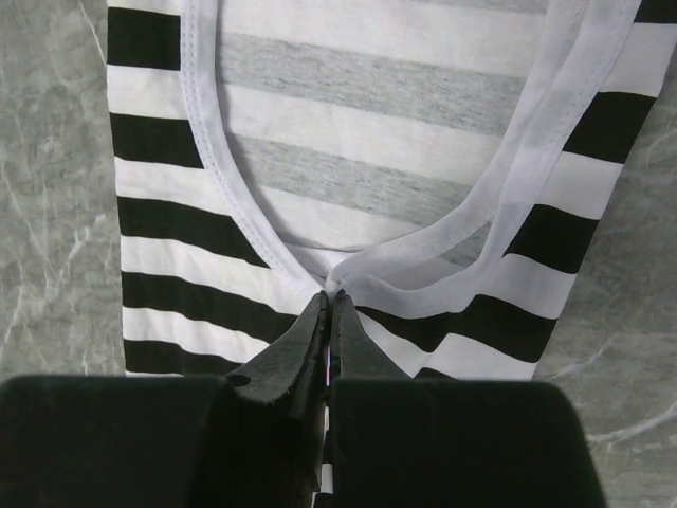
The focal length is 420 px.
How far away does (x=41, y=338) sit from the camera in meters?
0.26

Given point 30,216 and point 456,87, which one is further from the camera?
point 30,216

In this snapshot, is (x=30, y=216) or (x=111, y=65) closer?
(x=111, y=65)

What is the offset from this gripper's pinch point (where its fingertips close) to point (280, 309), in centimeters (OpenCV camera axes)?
(-2.5, 0.8, 4.4)

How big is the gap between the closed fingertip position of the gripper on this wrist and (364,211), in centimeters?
4.3

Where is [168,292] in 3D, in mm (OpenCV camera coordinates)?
(-90, 21, 209)

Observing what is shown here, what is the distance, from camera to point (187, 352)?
217 mm

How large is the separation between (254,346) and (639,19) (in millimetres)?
195

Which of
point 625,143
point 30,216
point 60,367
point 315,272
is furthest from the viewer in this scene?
point 60,367

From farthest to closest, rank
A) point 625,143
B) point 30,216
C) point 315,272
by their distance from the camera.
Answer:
1. point 30,216
2. point 315,272
3. point 625,143

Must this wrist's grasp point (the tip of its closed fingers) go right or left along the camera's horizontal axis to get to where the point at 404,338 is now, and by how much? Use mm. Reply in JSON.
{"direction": "right", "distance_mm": 30}

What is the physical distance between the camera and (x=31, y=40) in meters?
0.19

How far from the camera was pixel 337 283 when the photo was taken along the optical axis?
179 mm

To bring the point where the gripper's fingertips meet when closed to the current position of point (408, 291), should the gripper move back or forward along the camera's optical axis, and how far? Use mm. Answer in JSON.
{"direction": "forward", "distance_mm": 23}

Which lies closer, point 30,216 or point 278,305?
point 278,305

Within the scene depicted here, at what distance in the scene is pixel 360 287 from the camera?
17.6 centimetres

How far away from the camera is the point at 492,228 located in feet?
0.51

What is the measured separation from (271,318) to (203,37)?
4.83 inches

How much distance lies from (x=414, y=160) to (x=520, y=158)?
38 mm

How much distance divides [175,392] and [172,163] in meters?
0.17

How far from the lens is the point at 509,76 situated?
14.0 cm

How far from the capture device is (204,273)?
0.20 m

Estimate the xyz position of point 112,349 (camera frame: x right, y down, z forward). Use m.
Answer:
(-0.138, 0.057, 0.242)

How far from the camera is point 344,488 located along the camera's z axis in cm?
2.9

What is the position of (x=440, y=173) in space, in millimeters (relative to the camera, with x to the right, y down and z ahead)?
(35, -30, 157)

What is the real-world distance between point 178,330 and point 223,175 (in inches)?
3.52

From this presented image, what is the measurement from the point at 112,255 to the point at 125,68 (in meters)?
0.10
